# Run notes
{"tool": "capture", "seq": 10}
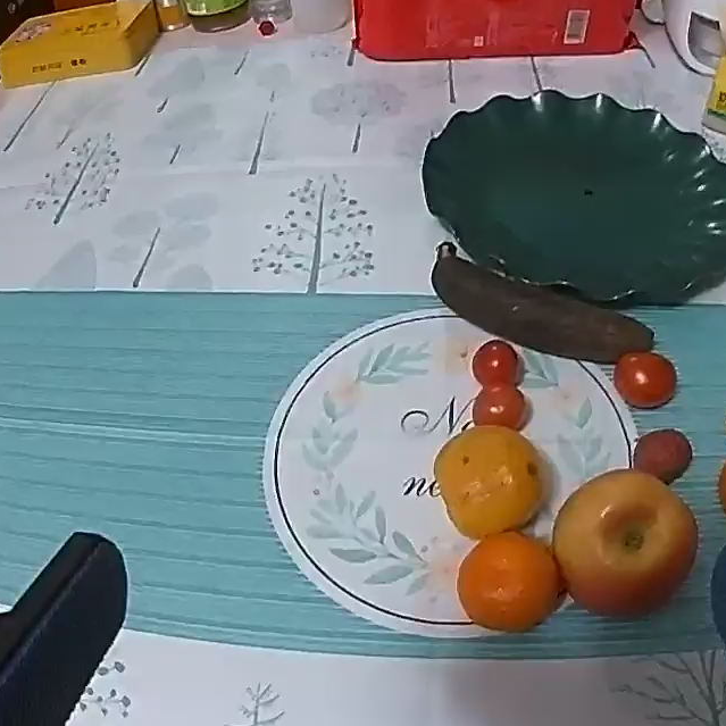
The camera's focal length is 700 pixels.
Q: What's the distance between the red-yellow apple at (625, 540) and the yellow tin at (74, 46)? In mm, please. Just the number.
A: 728
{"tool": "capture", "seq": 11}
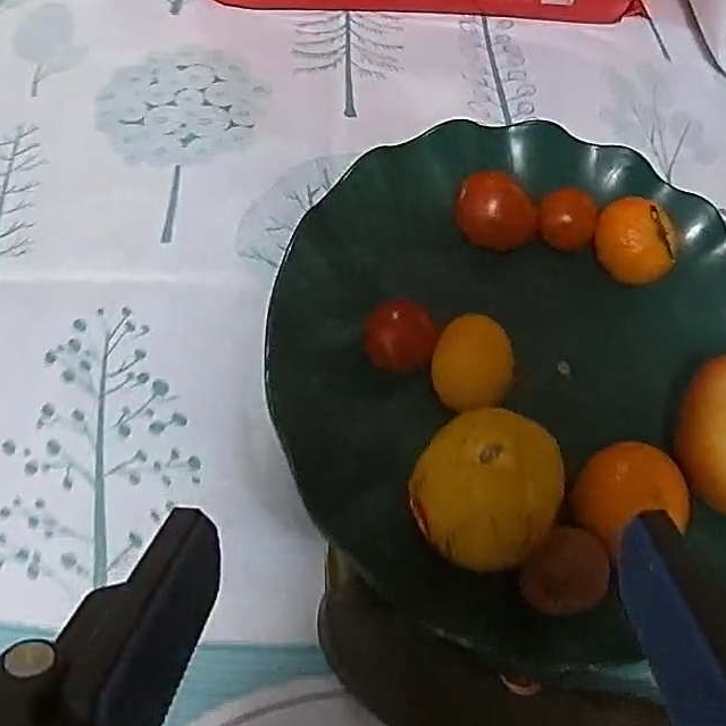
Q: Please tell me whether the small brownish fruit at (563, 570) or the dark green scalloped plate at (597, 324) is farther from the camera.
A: dark green scalloped plate
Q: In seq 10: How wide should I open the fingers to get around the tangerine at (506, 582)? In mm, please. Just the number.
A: 47
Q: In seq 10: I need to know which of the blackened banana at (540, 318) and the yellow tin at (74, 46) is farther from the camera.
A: yellow tin
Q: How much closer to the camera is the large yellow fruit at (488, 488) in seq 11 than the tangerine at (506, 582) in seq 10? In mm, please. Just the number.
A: 80
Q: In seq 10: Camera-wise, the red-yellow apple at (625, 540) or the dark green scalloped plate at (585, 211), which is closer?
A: red-yellow apple
